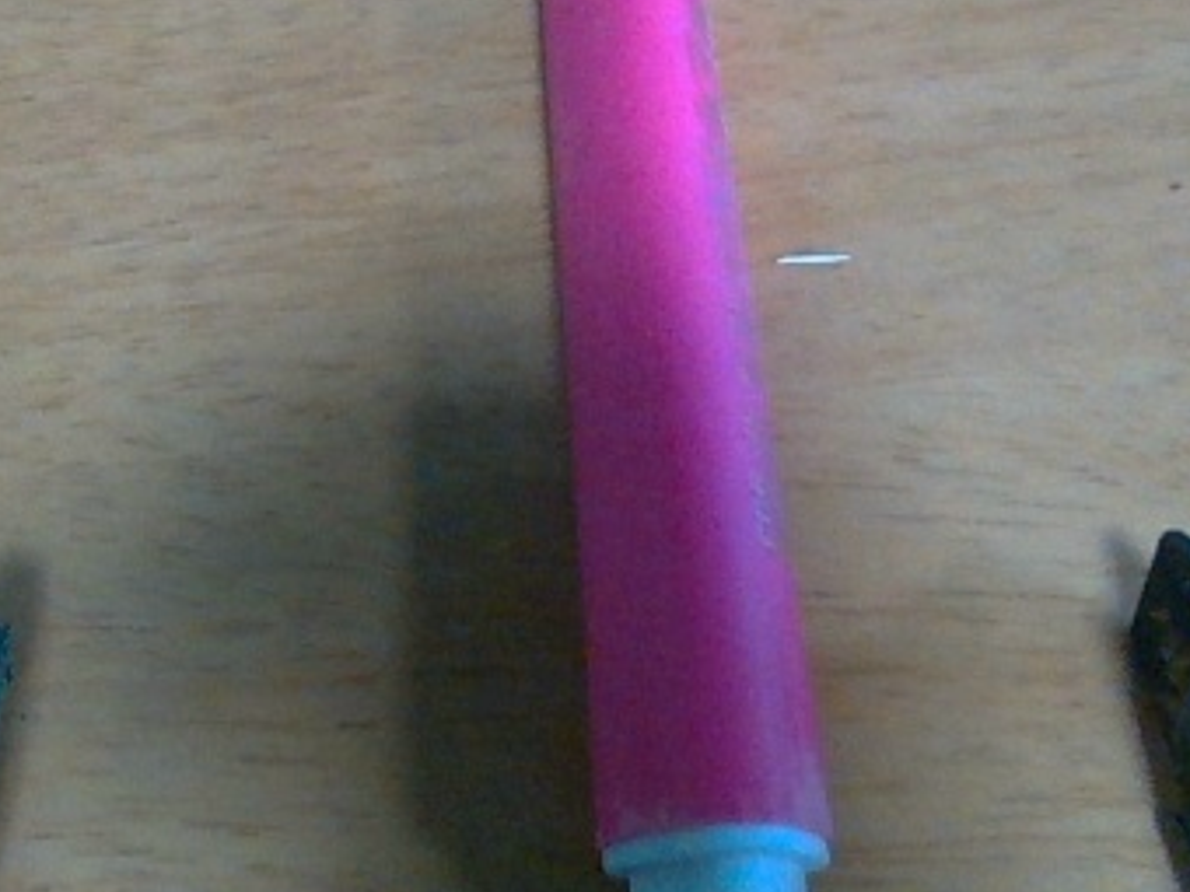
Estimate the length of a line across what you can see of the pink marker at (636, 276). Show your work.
True size ~ 1.4 cm
Edges: (561, 286), (742, 264)
Apparent size = sqrt((742 - 561)**2 + (286 - 264)**2) = 182 px
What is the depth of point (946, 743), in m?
0.099
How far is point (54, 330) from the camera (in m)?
0.124
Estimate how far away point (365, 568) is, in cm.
11.0
